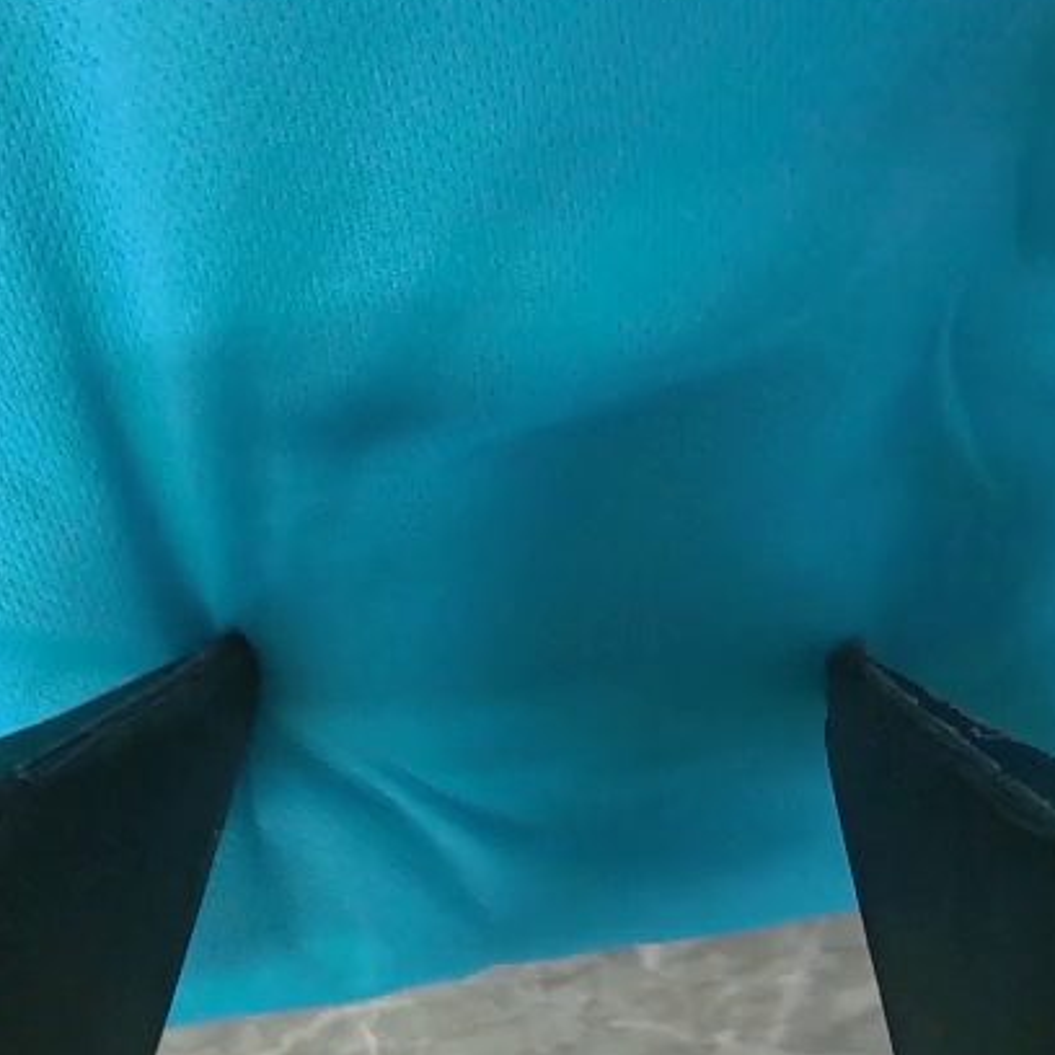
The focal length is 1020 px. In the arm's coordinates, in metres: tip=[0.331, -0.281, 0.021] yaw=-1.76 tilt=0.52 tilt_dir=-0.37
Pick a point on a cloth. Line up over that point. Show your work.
Cloth: at (526, 311)
Going straight down, the gripper lands at: (532, 667)
Error right in the picture ≈ -0.001 m
Error up in the picture ≈ 0.053 m
Picture right, in the arm's axes = (cos(yaw), sin(yaw)) = (cos(-1.76), sin(-1.76)) = (-0.188, -0.982)
Picture up, in the arm's axes = (-sin(yaw), cos(yaw)) = (0.982, -0.188)
Move = error right * picture right + error up * picture up = -0.001 * (-0.188, -0.982) + 0.053 * (0.982, -0.188) = (0.052, -0.009) m
Target = tip + move = (0.331, -0.281) + (0.052, -0.009) = (0.383, -0.290) m
Length of the move = sqrt(0.052^2 + (-0.009)^2) = 0.053 m
Lined up already (within 0.02 m)? 0.053 >= 0.02, so no
